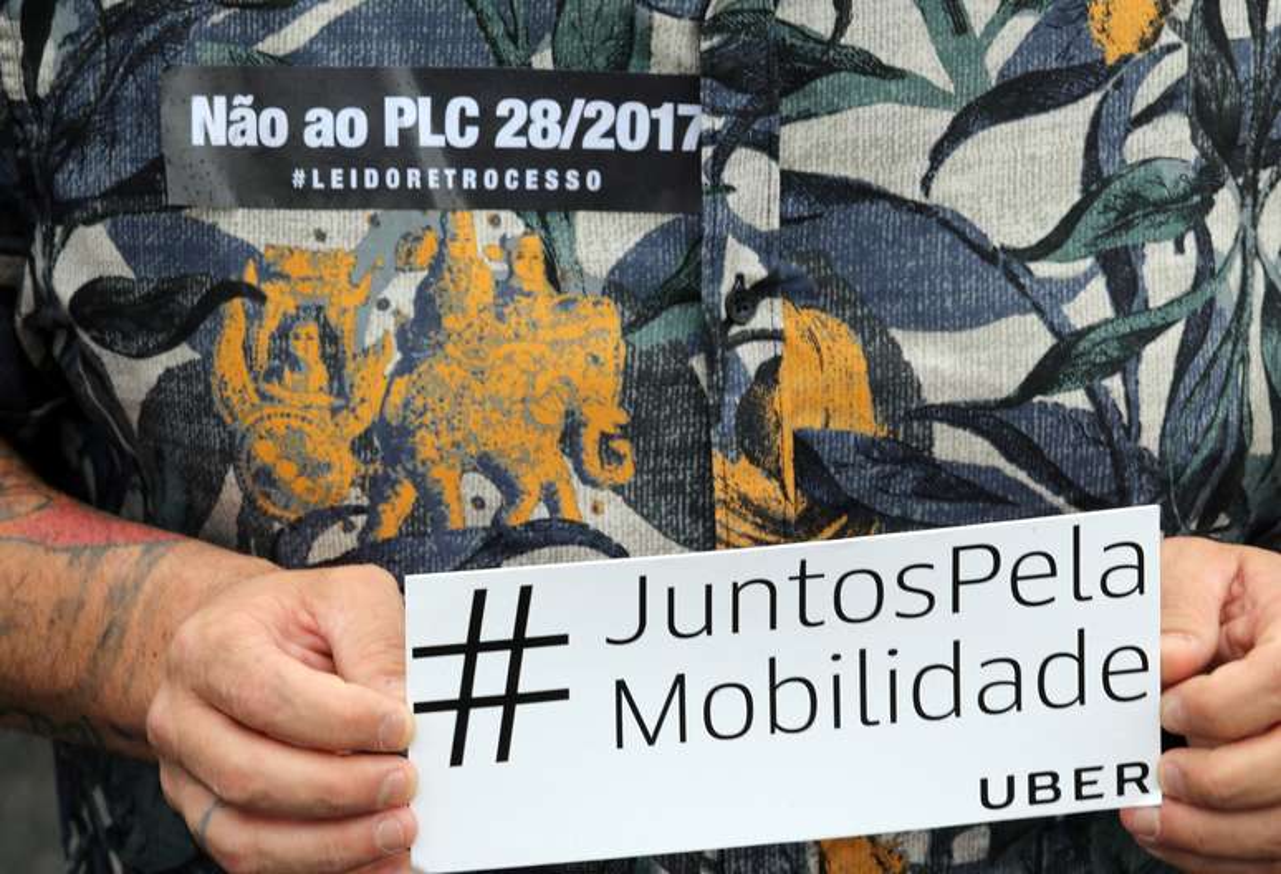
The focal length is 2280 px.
The estimate for the length of the black sticker is 0.187 m.
Physically, the white placard is about 0.247 m in length.
The Euclidean distance from the white placard @ (783, 692) to the black sticker @ (431, 141) measures 0.232 m.
